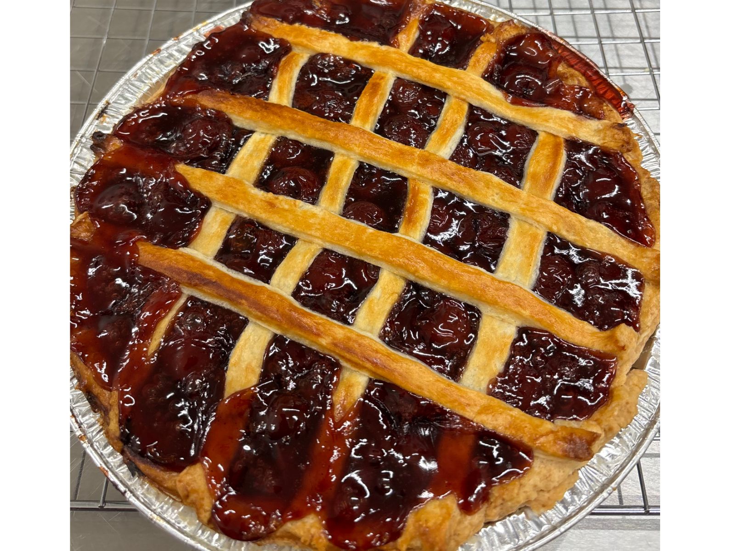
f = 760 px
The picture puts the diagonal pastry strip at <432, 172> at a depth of 304 mm.
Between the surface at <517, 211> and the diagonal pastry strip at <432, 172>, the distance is 37 mm.
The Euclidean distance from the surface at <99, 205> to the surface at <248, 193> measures 61 mm.
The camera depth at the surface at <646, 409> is 292 mm.
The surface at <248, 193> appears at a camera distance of 304 mm.
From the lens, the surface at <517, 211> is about 298 mm away.
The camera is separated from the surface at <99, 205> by 308 mm.
